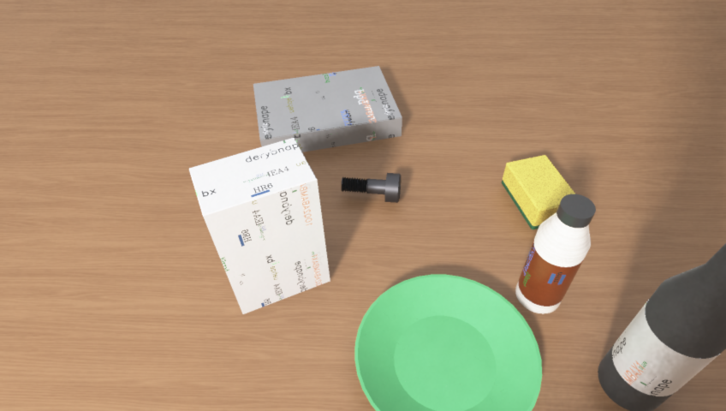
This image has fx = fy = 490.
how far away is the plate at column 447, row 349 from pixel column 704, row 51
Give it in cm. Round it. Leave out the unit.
77

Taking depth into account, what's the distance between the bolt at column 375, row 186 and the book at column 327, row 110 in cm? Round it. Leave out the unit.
17

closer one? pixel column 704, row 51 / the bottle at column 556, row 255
bottle at column 556, row 255

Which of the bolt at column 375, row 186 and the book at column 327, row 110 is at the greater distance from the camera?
book

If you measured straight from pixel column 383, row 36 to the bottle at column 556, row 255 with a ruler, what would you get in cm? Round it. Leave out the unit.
62

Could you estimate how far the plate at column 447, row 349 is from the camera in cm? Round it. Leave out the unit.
50

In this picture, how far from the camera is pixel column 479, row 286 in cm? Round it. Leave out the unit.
52

